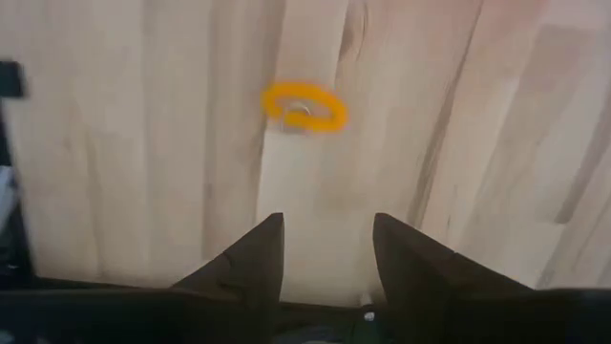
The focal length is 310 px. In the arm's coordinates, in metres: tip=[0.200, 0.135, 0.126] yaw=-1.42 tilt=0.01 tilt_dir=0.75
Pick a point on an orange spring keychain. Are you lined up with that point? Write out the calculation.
Orange spring keychain: pixel (305, 108)
Where the gripper would land: (317, 133)
Gap right in the picture ≈ -0.010 m
Gap up in the picture ≈ 0.021 m
Picture right, in the arm's axes = (cos(yaw), sin(yaw)) = (cos(-1.42), sin(-1.42)) = (0.150, -0.989)
Picture up, in the arm's axes = (-sin(yaw), cos(yaw)) = (0.989, 0.150)
Move = gap right × picture right + gap up × picture up = -0.010 × (0.150, -0.989) + 0.021 × (0.989, 0.150) = (0.019, 0.013) m
Goal = tip + move = (0.200, 0.135) + (0.019, 0.013) = (0.219, 0.148) m
Length of the move = √(0.019² + 0.013²) = 0.023 m
Lined up (within 0.02 m)? 0.023 ≥ 0.02, so no
